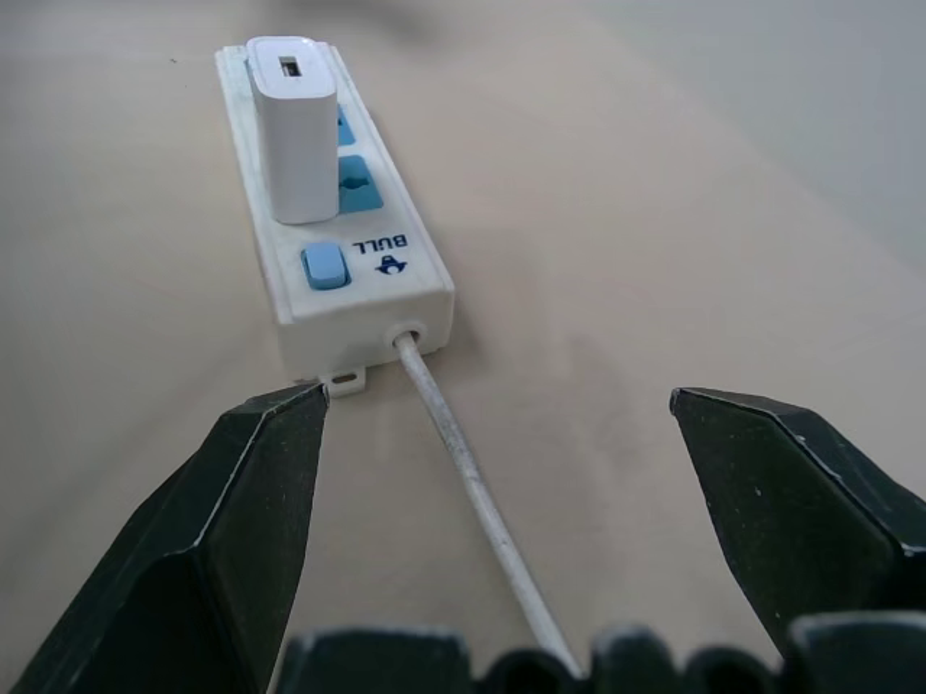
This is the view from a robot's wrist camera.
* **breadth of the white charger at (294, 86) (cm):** 2.2
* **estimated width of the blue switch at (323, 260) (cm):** 1.2
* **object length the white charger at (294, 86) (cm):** 5.8
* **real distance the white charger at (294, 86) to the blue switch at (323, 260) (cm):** 5.1
